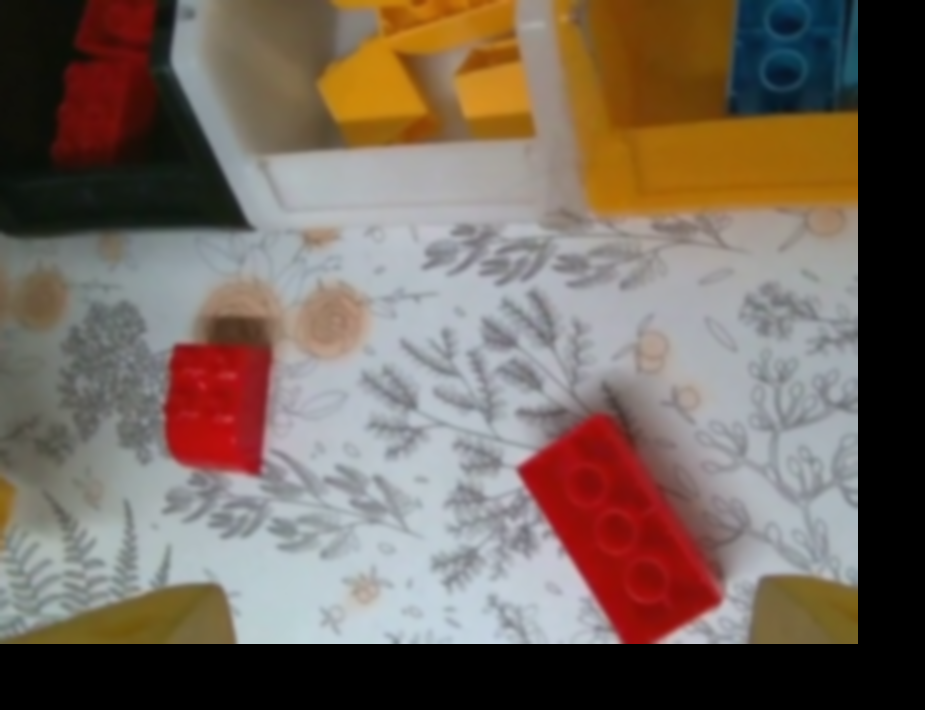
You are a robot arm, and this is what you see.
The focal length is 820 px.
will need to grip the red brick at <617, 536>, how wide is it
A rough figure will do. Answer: 3 centimeters
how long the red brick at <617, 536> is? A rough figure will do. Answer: 6 centimeters
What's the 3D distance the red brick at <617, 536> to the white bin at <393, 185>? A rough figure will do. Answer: 13 centimeters
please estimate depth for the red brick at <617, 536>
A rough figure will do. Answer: 24 centimeters
